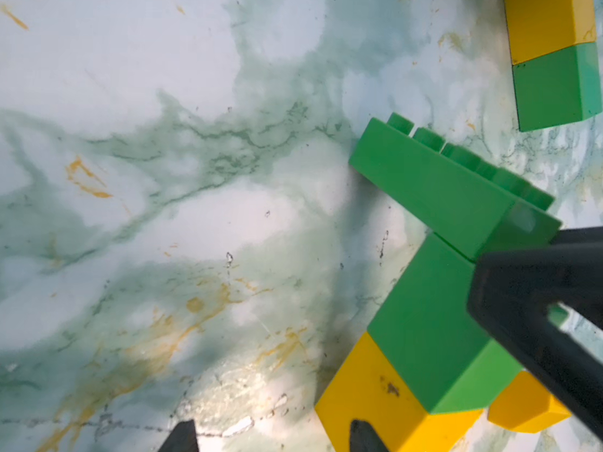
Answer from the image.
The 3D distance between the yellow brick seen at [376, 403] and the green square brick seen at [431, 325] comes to 3.0cm.
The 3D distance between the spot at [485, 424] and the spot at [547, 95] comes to 18.0cm.
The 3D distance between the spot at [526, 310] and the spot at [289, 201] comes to 7.7cm.
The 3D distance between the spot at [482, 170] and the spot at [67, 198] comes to 11.8cm.
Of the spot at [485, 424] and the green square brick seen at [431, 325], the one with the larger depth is the spot at [485, 424].
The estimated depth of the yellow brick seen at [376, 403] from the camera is 11.8cm.
